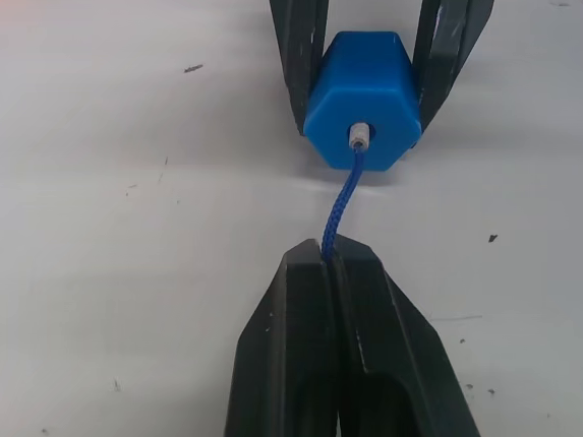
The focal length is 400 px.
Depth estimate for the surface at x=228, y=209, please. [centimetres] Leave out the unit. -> 11.9
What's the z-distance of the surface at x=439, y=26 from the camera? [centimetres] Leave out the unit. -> 9.9
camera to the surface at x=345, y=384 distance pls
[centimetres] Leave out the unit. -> 6.1
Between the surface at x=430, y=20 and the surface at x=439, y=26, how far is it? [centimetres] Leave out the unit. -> 0.5
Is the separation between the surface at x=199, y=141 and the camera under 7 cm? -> no
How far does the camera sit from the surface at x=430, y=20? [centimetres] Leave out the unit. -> 10.3
